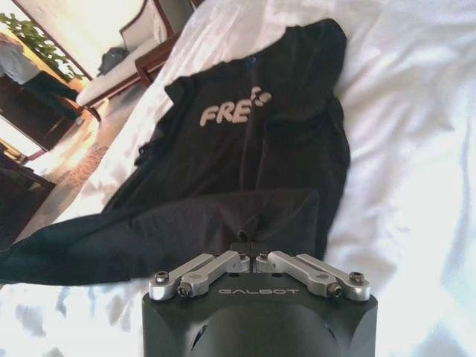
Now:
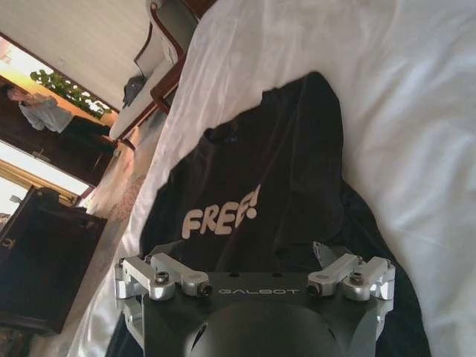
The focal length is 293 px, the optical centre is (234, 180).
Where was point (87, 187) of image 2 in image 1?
[38, 149]
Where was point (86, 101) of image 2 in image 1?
[56, 60]
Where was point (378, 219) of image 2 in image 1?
[338, 155]
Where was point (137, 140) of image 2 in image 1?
[105, 113]
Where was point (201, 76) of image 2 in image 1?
[196, 49]
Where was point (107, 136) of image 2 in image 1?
[73, 101]
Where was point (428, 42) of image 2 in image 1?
[398, 41]
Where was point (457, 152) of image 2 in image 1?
[403, 113]
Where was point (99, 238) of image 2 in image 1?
[43, 202]
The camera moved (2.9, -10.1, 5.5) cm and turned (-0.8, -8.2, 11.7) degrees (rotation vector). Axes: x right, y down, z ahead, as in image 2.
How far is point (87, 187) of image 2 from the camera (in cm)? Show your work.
In image 1: (38, 149)
Lens distortion: small
Corrected for the turn = (38, 149) rotated by (0.8, 8.2, -11.7) degrees = (91, 181)
Parallax in y = 181 - 187 = -6 px, too small to triangulate
Depth by eye ≈ 460.9 cm
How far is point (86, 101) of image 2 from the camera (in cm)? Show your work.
In image 1: (56, 60)
Lens distortion: small
Corrected for the turn = (56, 60) rotated by (0.8, 8.2, -11.7) degrees = (89, 96)
Parallax in y = 96 - 101 = -5 px, too small to triangulate
Depth by eye ≈ 524.8 cm
